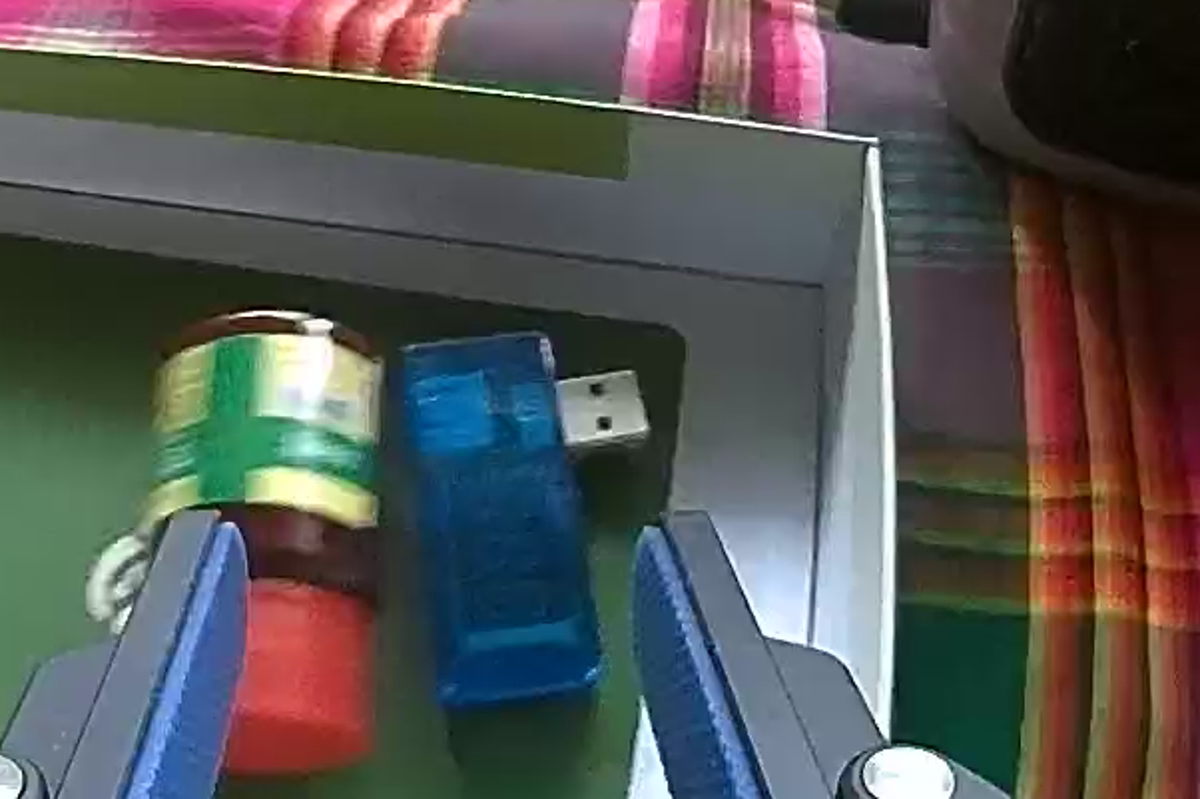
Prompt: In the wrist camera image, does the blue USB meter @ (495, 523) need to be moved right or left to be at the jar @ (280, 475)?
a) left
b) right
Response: a

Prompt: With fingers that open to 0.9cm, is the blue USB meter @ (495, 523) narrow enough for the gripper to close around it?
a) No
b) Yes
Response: a

